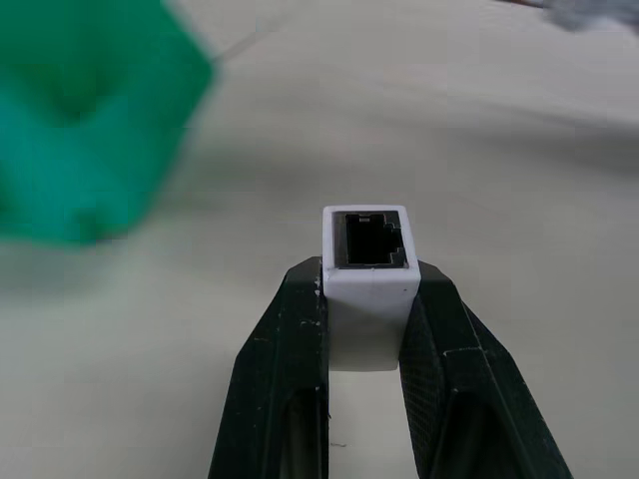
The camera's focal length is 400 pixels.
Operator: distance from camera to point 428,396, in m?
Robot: 0.065
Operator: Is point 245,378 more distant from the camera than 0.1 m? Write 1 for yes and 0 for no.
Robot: 0
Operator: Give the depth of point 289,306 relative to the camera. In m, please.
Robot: 0.068
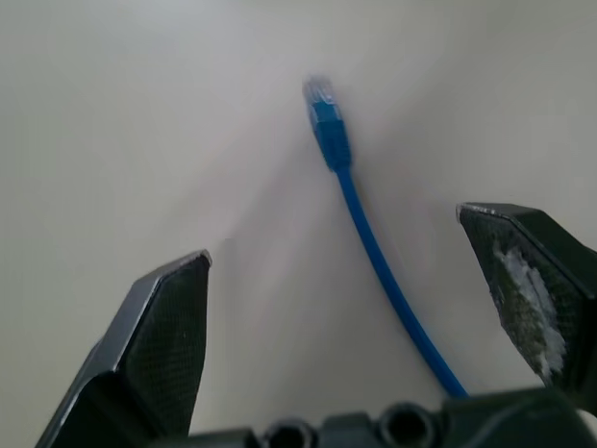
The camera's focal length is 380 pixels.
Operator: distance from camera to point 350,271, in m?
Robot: 0.118
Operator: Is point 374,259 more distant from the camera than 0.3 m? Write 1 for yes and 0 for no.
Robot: 0
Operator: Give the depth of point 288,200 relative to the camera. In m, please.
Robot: 0.130
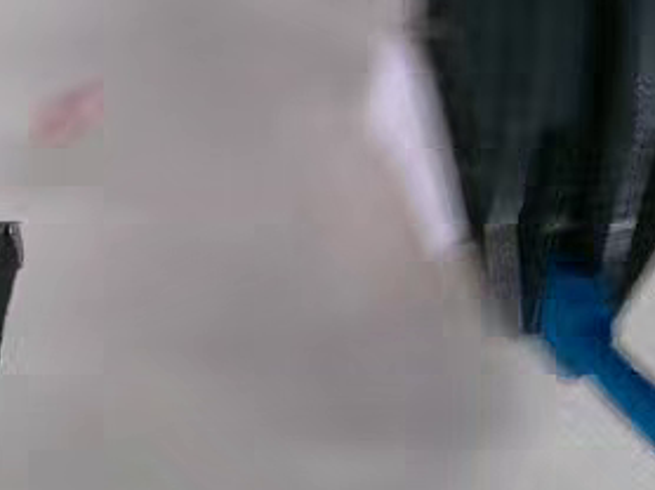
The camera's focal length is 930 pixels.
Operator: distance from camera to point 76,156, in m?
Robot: 0.158
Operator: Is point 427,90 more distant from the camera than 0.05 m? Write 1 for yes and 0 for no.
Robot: 1
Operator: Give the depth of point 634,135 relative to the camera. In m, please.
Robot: 0.111
